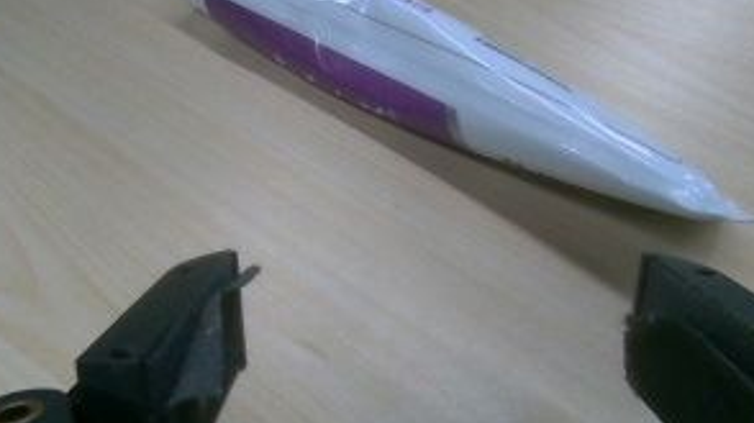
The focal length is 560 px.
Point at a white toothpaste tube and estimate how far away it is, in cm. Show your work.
Position in the image: (334, 21)
Edge pixels: (434, 136), (482, 34)
Apparent size = sqrt((482 - 434)^2 + (136 - 34)^2) = 113 px
Actual size: about 3.1 cm
Distance = focal length * actual size / apparent size = 560 * 3.1 / 113 = 15.4 cm
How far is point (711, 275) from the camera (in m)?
0.085
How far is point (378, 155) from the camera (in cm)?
17.4
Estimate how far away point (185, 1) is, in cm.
21.7
